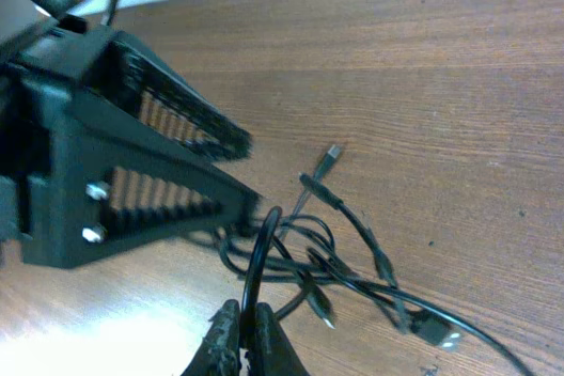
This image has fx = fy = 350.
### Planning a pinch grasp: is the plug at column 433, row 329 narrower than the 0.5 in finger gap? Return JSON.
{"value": false}

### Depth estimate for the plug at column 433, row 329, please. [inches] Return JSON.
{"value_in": 13.0}

